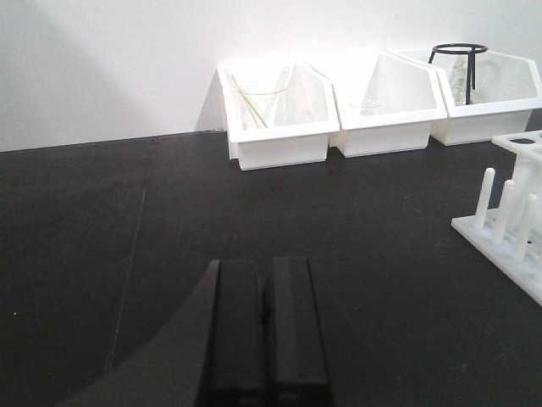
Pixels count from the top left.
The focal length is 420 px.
Seen from the camera, point (x=350, y=101) lies at a depth of 80.0 cm.
The distance between the lens and point (x=395, y=139) is 62.2 cm.
Point (x=493, y=291) and point (x=174, y=136) are 58.1 cm apart.
The distance between the lens and point (x=301, y=99) is 72.6 cm.
